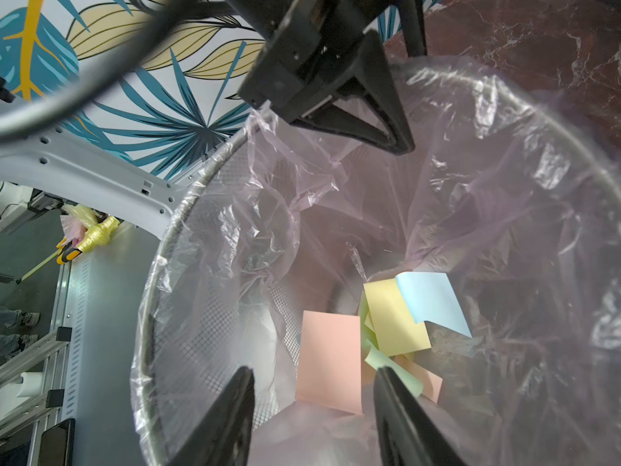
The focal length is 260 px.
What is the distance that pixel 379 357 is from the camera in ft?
0.762

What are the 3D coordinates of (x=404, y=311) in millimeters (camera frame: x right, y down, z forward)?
(98, 76, 275)

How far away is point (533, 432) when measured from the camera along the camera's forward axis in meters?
0.103

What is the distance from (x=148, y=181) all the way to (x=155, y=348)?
0.743 ft

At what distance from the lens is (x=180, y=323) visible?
172mm

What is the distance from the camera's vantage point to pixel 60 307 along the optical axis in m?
0.676

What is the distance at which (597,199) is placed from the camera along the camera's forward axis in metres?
0.092

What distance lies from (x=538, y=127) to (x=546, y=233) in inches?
1.63

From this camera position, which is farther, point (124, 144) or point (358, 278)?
point (124, 144)

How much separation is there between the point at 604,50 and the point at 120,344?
93.5 centimetres

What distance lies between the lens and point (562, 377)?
3.81 inches

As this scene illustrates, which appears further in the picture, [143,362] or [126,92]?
[126,92]

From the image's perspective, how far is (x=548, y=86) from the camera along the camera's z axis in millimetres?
379

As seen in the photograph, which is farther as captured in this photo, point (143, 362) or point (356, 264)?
point (356, 264)

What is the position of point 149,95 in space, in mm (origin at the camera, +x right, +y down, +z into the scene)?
(-325, -260, 534)

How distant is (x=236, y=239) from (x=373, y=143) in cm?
11.8

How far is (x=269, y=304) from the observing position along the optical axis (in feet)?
0.771

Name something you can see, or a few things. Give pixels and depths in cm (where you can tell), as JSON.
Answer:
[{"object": "pink sticky note", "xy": [330, 361], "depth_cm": 21.9}, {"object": "bag-lined wire bin", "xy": [154, 283]}]
